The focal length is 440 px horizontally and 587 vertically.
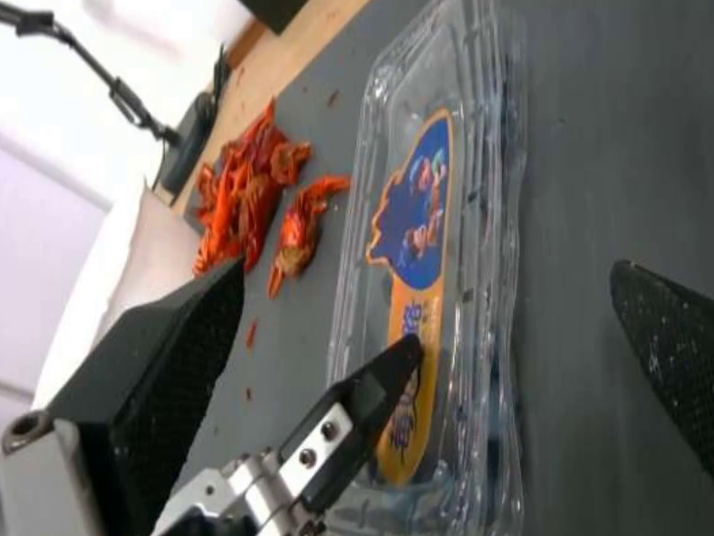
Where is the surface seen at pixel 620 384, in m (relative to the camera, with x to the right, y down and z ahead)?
(0.094, 0.031, 0.150)

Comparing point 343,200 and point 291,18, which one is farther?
point 291,18

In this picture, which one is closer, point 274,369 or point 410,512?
point 410,512

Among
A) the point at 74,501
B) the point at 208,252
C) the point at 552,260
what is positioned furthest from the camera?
the point at 208,252

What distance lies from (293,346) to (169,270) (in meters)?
0.211

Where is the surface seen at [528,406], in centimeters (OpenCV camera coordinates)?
(6.9, 4.2, 17.3)

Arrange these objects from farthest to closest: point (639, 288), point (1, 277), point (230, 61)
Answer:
point (1, 277), point (230, 61), point (639, 288)

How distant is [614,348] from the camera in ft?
0.508

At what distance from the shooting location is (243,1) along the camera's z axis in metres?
0.609

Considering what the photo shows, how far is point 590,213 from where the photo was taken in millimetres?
180

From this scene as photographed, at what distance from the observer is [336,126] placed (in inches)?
15.42

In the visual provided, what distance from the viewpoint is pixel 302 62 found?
0.526m

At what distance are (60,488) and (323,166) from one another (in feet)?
1.079

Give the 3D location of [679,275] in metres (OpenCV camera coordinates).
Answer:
(0.113, 0.002, 0.146)

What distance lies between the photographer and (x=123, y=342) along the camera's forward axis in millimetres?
88

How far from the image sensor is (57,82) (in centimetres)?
94.7

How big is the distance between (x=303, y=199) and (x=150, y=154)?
875mm

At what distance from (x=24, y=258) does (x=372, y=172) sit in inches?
46.63

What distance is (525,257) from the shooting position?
19.8 centimetres

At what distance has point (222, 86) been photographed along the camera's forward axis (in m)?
0.772

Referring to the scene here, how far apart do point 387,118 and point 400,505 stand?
0.196 m

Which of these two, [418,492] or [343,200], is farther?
[343,200]
